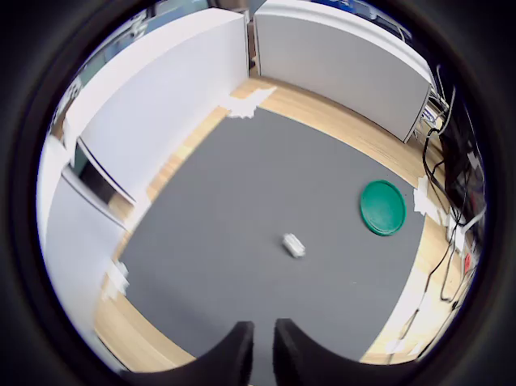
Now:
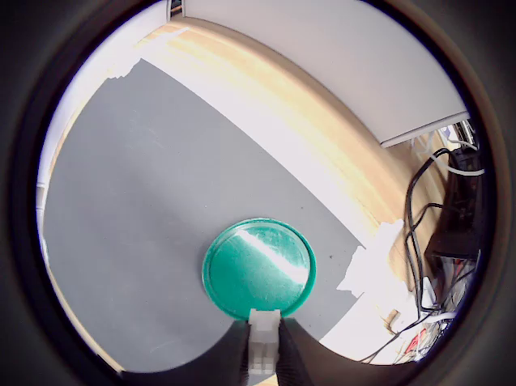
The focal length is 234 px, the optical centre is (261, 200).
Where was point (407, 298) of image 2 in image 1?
[448, 218]
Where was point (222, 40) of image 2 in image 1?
[310, 99]
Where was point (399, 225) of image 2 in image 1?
[426, 177]
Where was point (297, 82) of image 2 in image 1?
[360, 121]
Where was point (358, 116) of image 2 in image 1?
[389, 131]
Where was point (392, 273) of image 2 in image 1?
[434, 202]
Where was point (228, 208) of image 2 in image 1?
[360, 180]
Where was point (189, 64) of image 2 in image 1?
[302, 114]
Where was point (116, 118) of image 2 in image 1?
[267, 143]
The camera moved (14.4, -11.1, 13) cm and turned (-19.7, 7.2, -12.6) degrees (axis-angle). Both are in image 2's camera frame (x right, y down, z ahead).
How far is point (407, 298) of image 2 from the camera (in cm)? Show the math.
Match in image 1: (448, 218)
Lens distortion: too large to triangulate
Estimated depth ≈ 18.5 cm
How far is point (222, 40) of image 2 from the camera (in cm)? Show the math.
Match in image 1: (310, 99)
Lens distortion: too large to triangulate
Estimated depth ≈ 18.1 cm
